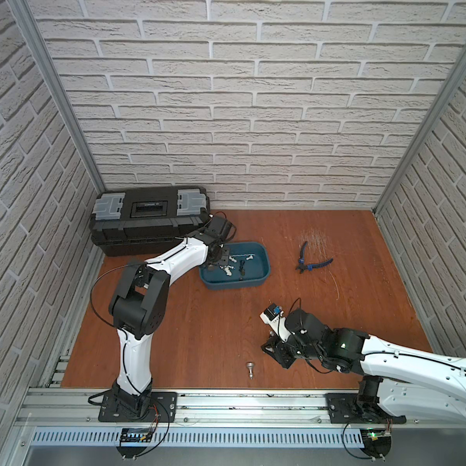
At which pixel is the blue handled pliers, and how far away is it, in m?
(301, 266), 1.032 m
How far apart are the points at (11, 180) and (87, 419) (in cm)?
64.0
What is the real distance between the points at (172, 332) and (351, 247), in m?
0.741
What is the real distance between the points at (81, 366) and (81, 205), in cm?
55.4
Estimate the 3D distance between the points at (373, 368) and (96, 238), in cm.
88.8
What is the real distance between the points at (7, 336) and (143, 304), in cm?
43.3
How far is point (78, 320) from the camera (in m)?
0.933
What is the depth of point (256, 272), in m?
1.026
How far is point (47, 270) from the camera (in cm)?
85.0
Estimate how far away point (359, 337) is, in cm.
57.9
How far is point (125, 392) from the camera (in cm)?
64.3
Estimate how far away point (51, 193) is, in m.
0.862
